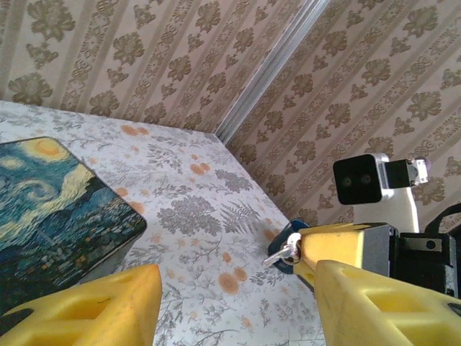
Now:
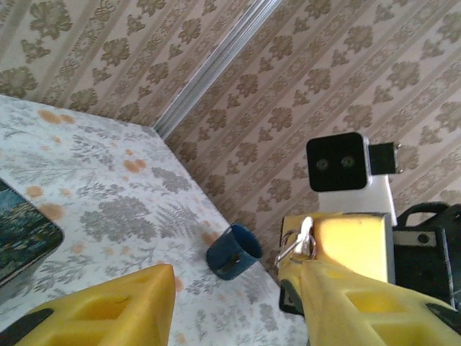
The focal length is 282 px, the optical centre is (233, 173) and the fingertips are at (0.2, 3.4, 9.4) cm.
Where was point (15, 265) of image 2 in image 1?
[115, 244]
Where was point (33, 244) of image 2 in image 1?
[125, 229]
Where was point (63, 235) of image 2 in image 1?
[146, 223]
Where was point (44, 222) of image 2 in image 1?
[132, 213]
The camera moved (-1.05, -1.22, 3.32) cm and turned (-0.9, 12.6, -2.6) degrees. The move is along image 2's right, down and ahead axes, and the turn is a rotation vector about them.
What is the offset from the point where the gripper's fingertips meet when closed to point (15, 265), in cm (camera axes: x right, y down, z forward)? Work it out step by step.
In image 1: (115, 244)
Lens distortion: small
Corrected for the turn = (115, 244) rotated by (0.9, -12.6, 2.6) degrees = (30, 241)
Disparity in y = 241 - 265 = -24 px
Pixels from centre = 241 - 173 = 68 px
Depth = (focal length * move down - pixels from centre * move ahead) / disparity = (282 * (-1.22) - 68 * 3.32) / (-24) = (-344.04 - 225.76) / (-24) = -569.8 / (-24) = 23.7 cm
Right of the camera: about -18.5 cm
Down from the camera: about 7.9 cm
Offset = (right, down, depth) - fingertips = (-18.5, 7.9, 23.7) - (0.2, 3.4, 9.4) = (-18.7, 4.5, 14.3) cm
Is that point where the fingertips would close? no
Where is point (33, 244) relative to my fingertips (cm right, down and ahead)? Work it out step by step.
In image 1: (125, 229)
Lens distortion: small
Corrected for the turn = (125, 229) rotated by (0.9, -12.6, 2.6) degrees = (44, 224)
Disparity in y = 224 - 244 = -20 px
Pixels from centre = 224 - 173 = 51 px
Depth = (focal length * move down - pixels from centre * move ahead) / disparity = (282 * (-1.22) - 51 * 3.32) / (-20) = (-344.04 - 169.32) / (-20) = -513.36 / (-20) = 25.7 cm
Right of the camera: about -18.5 cm
Down from the camera: about 6.5 cm
Offset = (right, down, depth) - fingertips = (-18.5, 6.5, 25.7) - (0.2, 3.4, 9.4) = (-18.7, 3.1, 16.3) cm
Is that point where the fingertips would close? no
